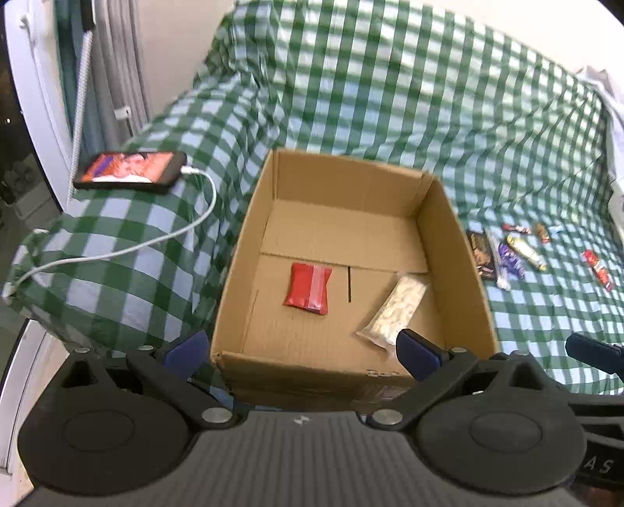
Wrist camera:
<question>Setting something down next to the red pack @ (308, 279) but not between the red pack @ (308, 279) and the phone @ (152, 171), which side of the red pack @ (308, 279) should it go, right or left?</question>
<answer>right</answer>
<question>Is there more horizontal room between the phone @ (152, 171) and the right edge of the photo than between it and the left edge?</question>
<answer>yes</answer>
